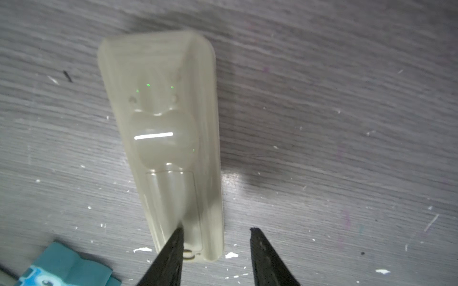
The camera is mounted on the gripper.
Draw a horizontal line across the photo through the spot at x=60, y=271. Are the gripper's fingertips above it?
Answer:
yes
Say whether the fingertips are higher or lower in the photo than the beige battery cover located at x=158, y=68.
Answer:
lower
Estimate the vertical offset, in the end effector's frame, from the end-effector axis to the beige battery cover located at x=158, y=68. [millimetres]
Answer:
84 up
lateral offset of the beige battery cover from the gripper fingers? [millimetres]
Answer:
23 left
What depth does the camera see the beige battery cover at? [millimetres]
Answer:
64
